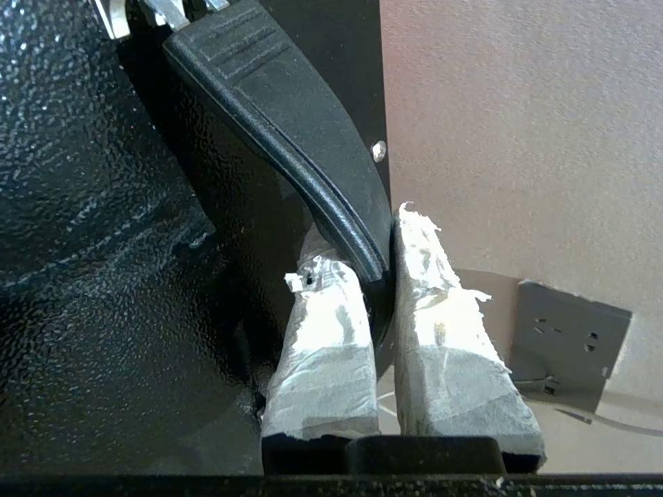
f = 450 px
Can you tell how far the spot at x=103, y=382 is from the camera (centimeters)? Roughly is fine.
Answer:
I'd say 11 centimeters.
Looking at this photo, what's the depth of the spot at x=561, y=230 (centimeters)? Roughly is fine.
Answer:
I'd say 36 centimeters.
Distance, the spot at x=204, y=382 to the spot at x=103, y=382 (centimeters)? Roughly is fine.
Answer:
3 centimeters
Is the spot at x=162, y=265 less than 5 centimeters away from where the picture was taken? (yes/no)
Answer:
no
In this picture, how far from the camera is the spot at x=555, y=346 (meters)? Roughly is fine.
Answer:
Approximately 0.43 meters.
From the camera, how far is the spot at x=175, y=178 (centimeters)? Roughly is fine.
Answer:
I'd estimate 11 centimeters.
